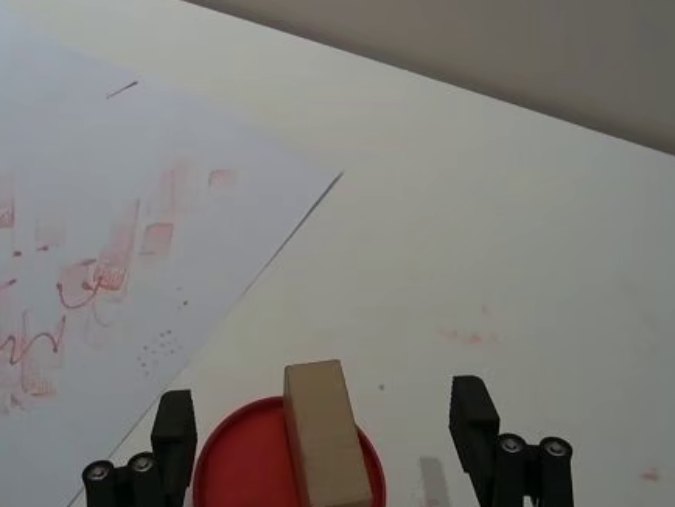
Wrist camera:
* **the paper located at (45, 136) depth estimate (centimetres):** 30
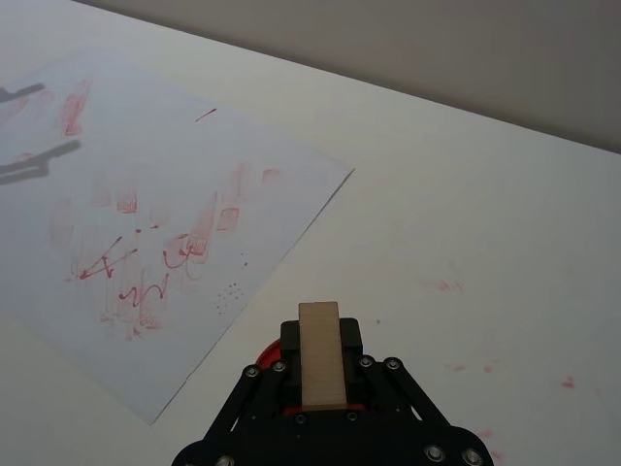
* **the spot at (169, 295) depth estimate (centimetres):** 22
